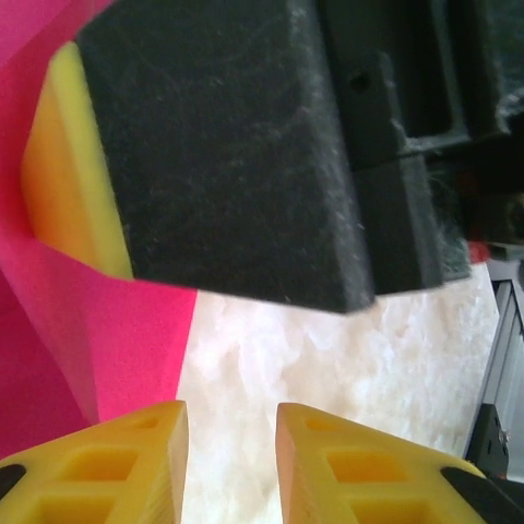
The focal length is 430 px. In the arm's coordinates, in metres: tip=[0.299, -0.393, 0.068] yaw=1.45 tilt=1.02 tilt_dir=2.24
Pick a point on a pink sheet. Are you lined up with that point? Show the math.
Pink sheet: pixel (44, 348)
Going straight down, the gripper lands at: (104, 403)
Error right in the picture ≈ -0.020 m
Error up in the picture ≈ 0.016 m
Picture right, in the arm's axes = (cos(yaw), sin(yaw)) = (cos(1.45), sin(1.45)) = (0.121, 0.993)
Picture up, in the arm's axes = (-sin(yaw), cos(yaw)) = (-0.993, 0.121)
Move = error right × picture right + error up × picture up = -0.020 × (0.121, 0.993) + 0.016 × (-0.993, 0.121) = (-0.018, -0.018) m
Target = tip + move = (0.299, -0.393) + (-0.018, -0.018) = (0.281, -0.411) m
Distance to move = √((-0.018)² + (-0.018)²) = 0.025 m
Lined up (within 0.02 m)? 0.025 ≥ 0.02, so no
